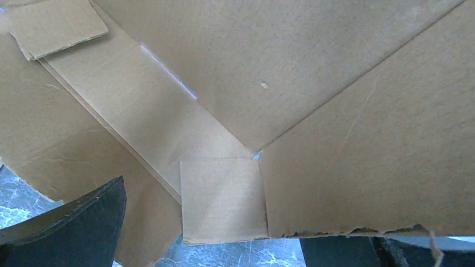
Along the image's vertical axis, the cardboard near x=224, y=213 is displaced from the paper box near x=283, y=110 in this direction: down.
Best lateral move for the gripper to line up with the paper box near x=283, y=110: right.
The gripper lines up with the cardboard near x=224, y=213 by moving to the right.
